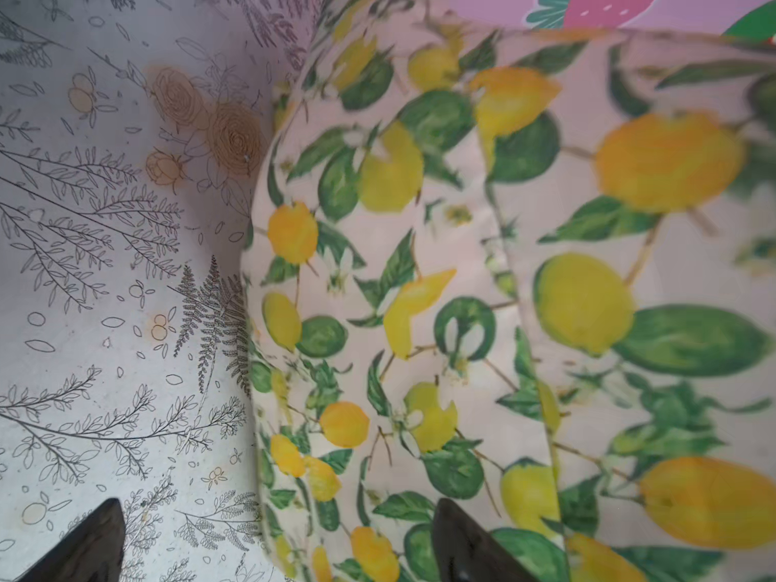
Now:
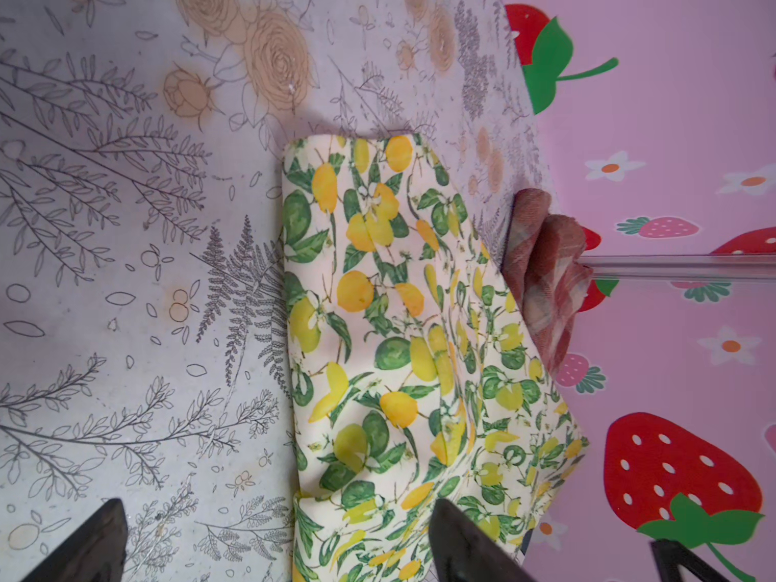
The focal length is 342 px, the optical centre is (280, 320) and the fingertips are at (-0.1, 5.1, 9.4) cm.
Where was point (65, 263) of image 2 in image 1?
[71, 296]
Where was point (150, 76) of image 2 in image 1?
[136, 158]
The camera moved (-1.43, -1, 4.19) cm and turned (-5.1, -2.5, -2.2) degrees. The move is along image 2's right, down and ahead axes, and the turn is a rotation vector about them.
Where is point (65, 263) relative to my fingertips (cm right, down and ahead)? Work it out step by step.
Match in image 1: (71, 296)
Lens distortion: small
Corrected for the turn = (71, 296) rotated by (5.1, 2.5, 2.2) degrees = (90, 258)
Shift in x = 90 - 65 = 25 px
Pixels from centre = 90 - 280 = -190 px
Depth = (focal length * move right - pixels from centre * move ahead) / shift = (342 * (-1.43) - (-190) * 4.19) / 25 = (-489.06 - (-796.1)) / 25 = 307.04 / 25 = 12.3 cm
Right of the camera: about -7.7 cm
Down from the camera: about -1.9 cm
From the fingertips = (right, down, depth) - fingertips = (-7.7, -1.9, 12.3) - (-0.1, 5.1, 9.4) = (-7.6, -7.0, 2.9) cm
If I closed now, would that point be between the fingertips? no
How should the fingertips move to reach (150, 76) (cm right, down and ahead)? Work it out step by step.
Match in image 1: (136, 158)
Lens distortion: small
Corrected for the turn = (136, 158) rotated by (5.1, 2.5, 2.2) degrees = (154, 117)
Shift in y = 117 - 76 = 41 px
Pixels from centre = 117 - 320 = -203 px
Depth = (focal length * move down - pixels from centre * move ahead) / shift = (342 * (-1) - (-203) * 4.19) / 41 = (-342 - (-850.57)) / 41 = 508.57 / 41 = 12.4 cm
Right of the camera: about -4.7 cm
Down from the camera: about -8.3 cm
From the fingertips = (right, down, depth) - fingertips = (-4.7, -8.3, 12.4) - (-0.1, 5.1, 9.4) = (-4.6, -13.4, 3.0) cm
If I closed now, would that point be between the fingertips? no
